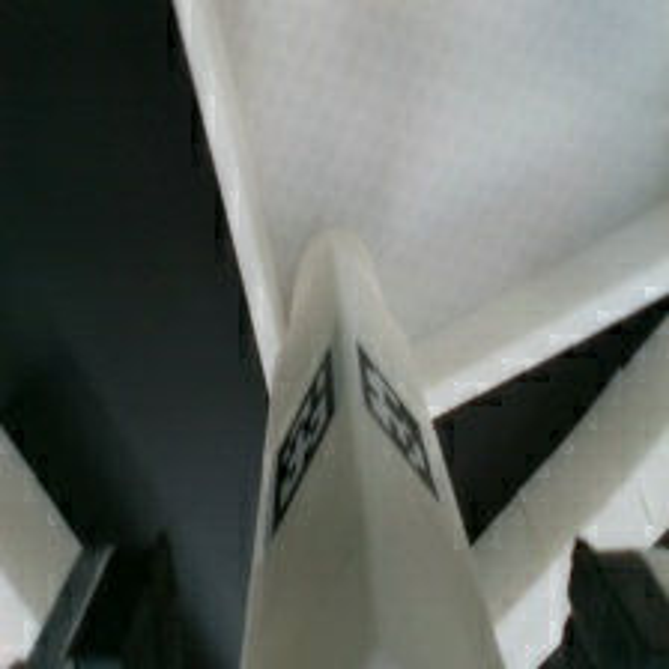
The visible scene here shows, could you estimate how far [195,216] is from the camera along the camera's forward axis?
0.176m

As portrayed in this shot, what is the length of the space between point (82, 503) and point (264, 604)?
147 mm

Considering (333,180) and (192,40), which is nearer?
(192,40)

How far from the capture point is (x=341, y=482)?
0.075 metres

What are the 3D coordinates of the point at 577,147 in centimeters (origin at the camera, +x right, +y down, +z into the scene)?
(9.0, -3.8, 17.8)

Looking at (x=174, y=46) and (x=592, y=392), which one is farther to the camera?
(x=592, y=392)

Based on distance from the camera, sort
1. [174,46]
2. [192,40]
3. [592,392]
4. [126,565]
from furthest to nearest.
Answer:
[592,392], [174,46], [192,40], [126,565]

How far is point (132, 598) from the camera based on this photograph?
7.4cm

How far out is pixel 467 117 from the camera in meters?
0.174

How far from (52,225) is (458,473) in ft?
0.554

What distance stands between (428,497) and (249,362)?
112 mm

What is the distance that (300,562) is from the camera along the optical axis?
3.02 inches

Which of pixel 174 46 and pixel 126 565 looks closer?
pixel 126 565

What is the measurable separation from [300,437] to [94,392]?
12.2 centimetres

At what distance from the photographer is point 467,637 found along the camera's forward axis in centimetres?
7.0

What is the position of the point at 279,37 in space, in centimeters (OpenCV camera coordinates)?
(-2.1, -5.7, 16.5)

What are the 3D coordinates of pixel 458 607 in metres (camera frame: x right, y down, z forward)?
(0.019, 0.024, 0.074)

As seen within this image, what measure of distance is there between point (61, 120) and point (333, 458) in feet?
0.459

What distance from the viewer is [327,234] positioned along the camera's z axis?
0.562 ft

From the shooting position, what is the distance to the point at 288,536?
86 mm

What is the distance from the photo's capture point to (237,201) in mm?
149

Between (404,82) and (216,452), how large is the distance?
11.1 cm

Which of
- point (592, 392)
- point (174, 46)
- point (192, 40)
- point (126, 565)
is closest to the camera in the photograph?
point (126, 565)
